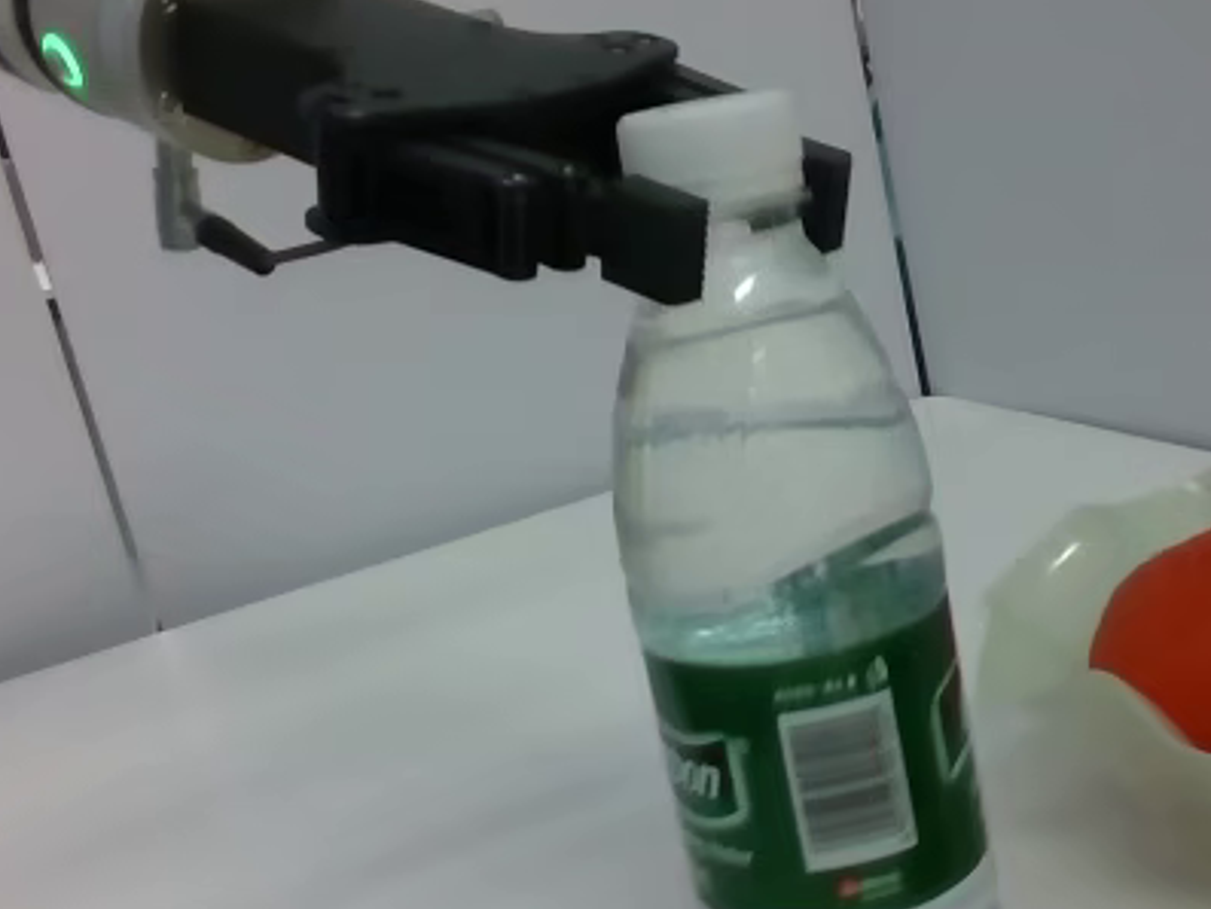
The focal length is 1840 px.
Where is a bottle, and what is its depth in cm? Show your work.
Position in the image: (797, 693)
Endpoints: (634, 620), (943, 564)
Size in pixels = √((943 − 634)² + (620 − 564)²) = 314 px
Actual size ≈ 6.0 cm
Depth = focal length × actual size ÷ size in pixels = 1840 × 6.0 ÷ 314 = 35.2 cm
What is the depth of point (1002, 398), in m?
0.926
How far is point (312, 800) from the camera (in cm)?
61.0
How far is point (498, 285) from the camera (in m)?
0.879
